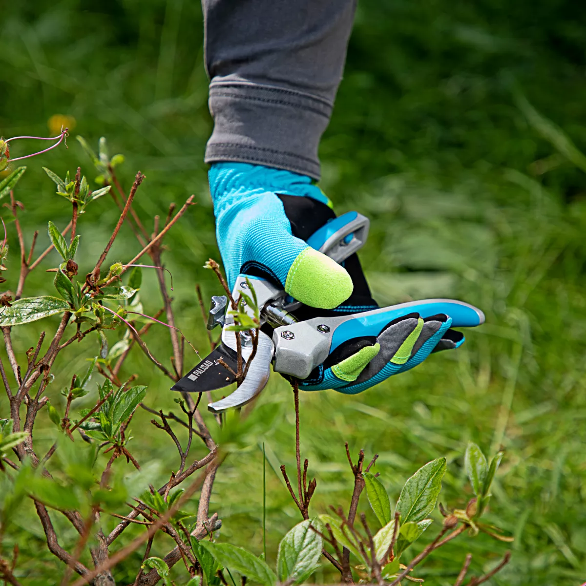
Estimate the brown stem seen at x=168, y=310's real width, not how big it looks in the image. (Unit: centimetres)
0.5 cm.
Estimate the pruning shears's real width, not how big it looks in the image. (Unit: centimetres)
6.2 cm.
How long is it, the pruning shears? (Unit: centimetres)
19.4 cm.
